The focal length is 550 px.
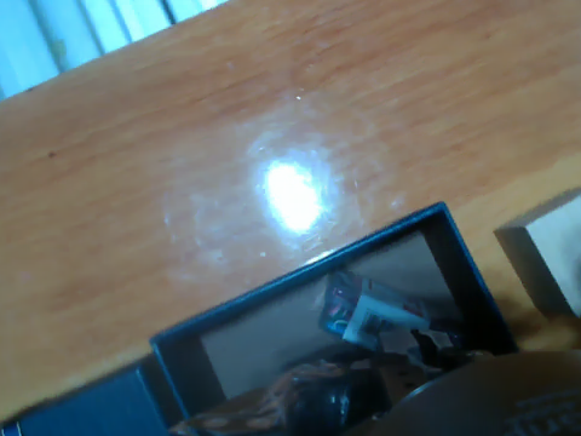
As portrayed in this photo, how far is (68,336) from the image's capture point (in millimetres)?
321

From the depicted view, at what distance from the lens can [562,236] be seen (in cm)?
26.0

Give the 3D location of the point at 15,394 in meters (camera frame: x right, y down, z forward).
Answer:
(-0.157, 0.100, 0.321)

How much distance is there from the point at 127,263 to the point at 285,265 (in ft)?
0.30

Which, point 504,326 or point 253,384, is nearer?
point 504,326

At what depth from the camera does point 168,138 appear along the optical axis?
0.33 m

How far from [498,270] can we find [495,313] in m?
0.08

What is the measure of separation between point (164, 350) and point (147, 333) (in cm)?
7.5

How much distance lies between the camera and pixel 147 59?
329mm

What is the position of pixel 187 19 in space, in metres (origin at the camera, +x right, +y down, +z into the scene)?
(-0.061, -0.117, 0.329)

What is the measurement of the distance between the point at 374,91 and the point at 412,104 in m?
0.02

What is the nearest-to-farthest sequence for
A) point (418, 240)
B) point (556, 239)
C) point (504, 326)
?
point (504, 326) → point (556, 239) → point (418, 240)

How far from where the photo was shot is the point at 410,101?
0.32 meters

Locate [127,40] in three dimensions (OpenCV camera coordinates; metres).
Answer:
(-0.096, -0.105, 0.331)

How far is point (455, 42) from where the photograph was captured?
12.56 inches

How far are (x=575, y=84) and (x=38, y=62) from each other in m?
0.32

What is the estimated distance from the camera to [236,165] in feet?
1.06

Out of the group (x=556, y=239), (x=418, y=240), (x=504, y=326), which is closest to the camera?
(x=504, y=326)

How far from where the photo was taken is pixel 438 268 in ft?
1.02

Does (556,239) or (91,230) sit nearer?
(556,239)

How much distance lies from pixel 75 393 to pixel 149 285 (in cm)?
6.7

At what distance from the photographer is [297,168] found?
0.32 m

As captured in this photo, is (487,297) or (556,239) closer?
(487,297)
